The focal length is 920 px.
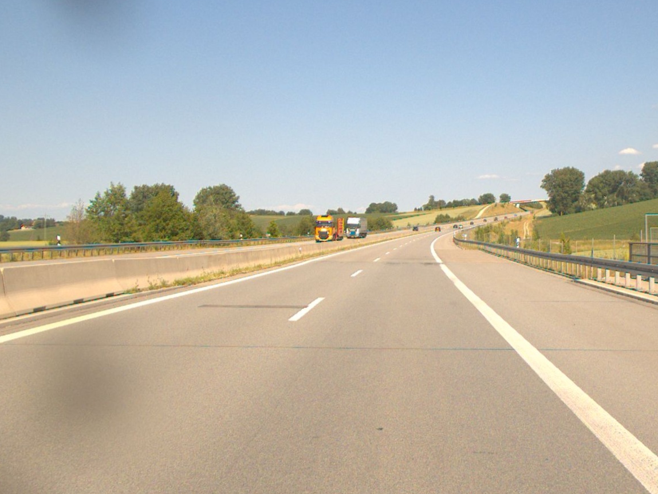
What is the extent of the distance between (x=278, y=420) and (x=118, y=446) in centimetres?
140

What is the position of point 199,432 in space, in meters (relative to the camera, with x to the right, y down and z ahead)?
(-1.00, 1.37, 7.36)

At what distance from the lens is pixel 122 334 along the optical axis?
46.7ft

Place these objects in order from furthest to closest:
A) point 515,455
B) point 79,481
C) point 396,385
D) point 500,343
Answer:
point 500,343
point 396,385
point 515,455
point 79,481

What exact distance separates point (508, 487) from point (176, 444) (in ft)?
8.36

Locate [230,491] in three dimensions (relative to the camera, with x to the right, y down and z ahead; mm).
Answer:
(-585, 1400, 5680)

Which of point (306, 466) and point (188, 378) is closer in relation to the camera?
point (306, 466)

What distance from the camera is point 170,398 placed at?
8.81 m

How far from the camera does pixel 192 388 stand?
938 cm

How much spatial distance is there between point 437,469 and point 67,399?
419 centimetres

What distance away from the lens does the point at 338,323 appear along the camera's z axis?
16216 mm

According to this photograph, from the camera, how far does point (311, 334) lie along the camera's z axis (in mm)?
14375

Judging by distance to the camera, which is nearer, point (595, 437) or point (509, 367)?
point (595, 437)

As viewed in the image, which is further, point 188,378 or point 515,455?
point 188,378

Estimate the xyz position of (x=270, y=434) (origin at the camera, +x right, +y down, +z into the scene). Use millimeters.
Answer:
(-447, 1379, 7273)

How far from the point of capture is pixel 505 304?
66.8 feet

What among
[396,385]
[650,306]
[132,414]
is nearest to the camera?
[132,414]

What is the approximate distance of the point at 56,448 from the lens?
689cm

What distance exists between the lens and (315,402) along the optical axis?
8620 millimetres

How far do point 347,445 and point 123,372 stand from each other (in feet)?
14.3

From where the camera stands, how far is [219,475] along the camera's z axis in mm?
6022

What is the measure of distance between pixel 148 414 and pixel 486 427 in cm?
284

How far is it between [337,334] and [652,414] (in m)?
7.12
